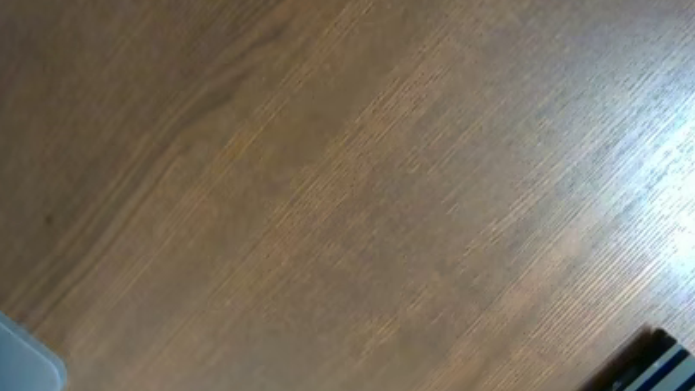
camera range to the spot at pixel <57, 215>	0.379 meters
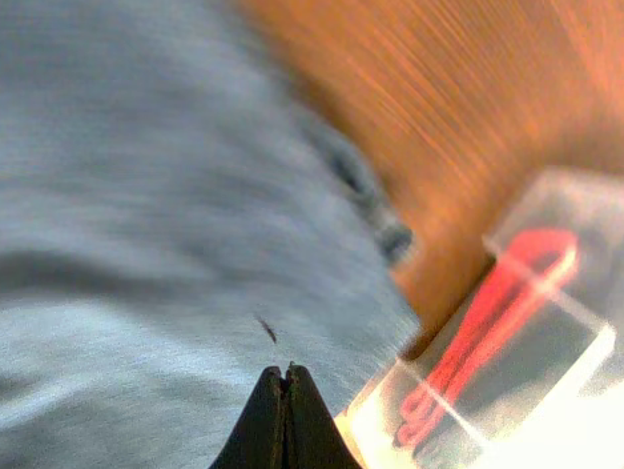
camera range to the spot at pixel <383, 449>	0.321 meters
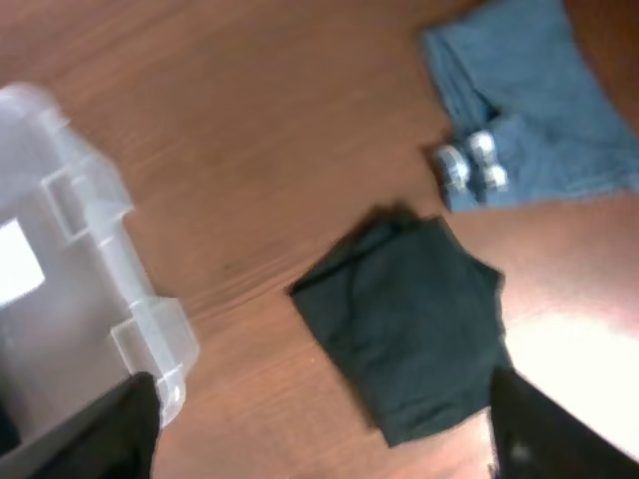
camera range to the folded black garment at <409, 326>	0.415 meters
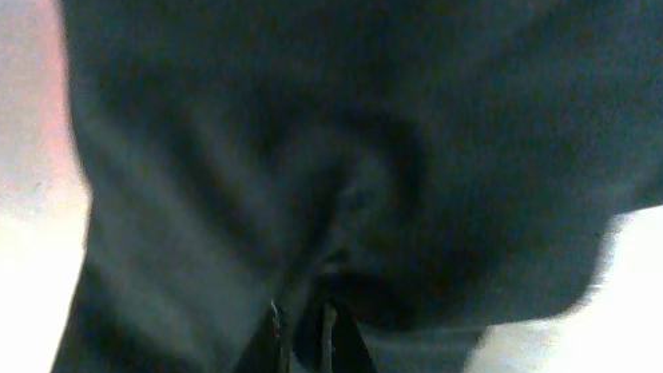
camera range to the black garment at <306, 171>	0.157 meters
